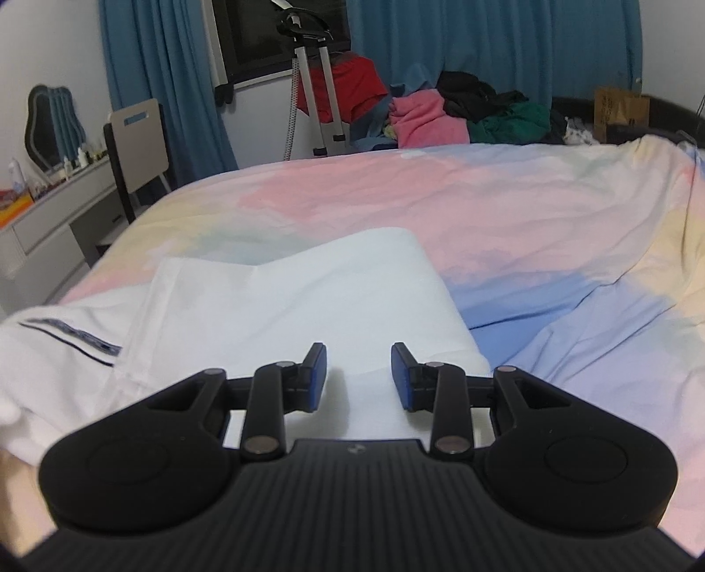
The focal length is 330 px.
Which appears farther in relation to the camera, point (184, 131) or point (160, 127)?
point (184, 131)

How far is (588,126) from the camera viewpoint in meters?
1.19

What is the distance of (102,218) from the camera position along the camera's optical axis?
4.949 ft

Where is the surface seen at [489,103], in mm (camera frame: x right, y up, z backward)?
(548, 741, -1147)

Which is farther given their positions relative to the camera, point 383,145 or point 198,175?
point 198,175

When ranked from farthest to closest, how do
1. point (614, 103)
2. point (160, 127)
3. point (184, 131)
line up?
point (184, 131), point (160, 127), point (614, 103)

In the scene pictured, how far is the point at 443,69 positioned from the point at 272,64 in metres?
0.95

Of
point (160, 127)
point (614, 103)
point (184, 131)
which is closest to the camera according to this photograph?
point (614, 103)

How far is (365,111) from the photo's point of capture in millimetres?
1298

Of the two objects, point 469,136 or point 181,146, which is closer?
point 469,136

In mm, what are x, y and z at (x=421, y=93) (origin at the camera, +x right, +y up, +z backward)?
(294, 882, -1345)

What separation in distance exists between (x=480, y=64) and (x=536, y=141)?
0.68 m

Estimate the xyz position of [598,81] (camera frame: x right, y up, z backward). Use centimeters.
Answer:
(130.2, 108.1, -116.2)

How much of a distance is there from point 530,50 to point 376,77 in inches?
34.58

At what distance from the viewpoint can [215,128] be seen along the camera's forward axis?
5.400 feet

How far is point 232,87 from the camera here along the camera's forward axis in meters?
1.57

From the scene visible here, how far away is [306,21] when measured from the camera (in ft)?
3.50

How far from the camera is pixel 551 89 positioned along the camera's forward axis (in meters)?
1.26

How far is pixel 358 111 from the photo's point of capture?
129.4cm

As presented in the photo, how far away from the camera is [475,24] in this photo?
3.942ft

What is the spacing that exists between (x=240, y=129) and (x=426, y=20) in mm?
1231

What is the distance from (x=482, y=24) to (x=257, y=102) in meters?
1.32

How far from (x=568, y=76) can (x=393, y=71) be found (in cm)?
95.3
